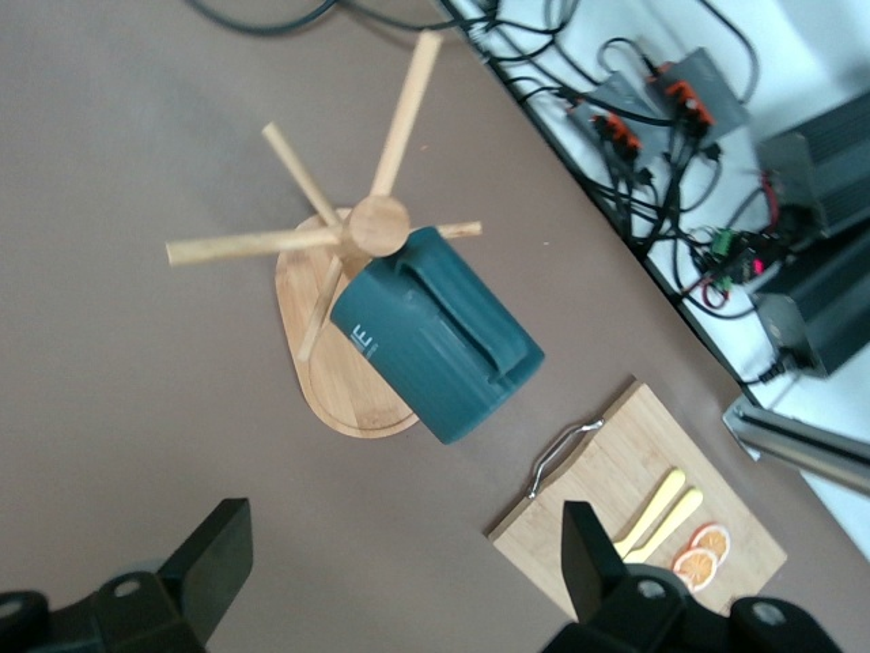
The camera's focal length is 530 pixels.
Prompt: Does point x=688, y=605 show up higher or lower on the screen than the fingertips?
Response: Lower

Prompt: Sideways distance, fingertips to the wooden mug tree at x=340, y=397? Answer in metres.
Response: Left by 0.083 metres

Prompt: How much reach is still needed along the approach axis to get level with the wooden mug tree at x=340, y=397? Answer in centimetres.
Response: 33.2 centimetres

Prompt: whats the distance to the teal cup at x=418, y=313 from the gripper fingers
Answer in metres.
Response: 0.120 metres

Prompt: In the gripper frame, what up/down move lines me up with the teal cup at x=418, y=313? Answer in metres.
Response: Up by 0.063 metres

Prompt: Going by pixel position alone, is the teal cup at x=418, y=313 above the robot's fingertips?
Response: Yes

